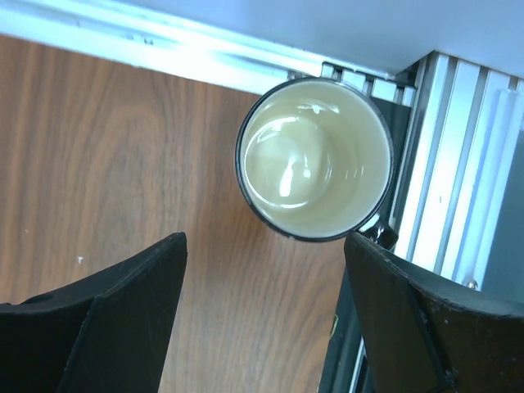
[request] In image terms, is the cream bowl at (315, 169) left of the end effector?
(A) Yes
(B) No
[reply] B
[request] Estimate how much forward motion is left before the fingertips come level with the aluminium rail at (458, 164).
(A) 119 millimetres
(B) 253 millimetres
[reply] A
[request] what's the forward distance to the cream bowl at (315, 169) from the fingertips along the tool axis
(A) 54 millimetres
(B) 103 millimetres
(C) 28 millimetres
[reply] B
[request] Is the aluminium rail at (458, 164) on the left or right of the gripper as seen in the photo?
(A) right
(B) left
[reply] A
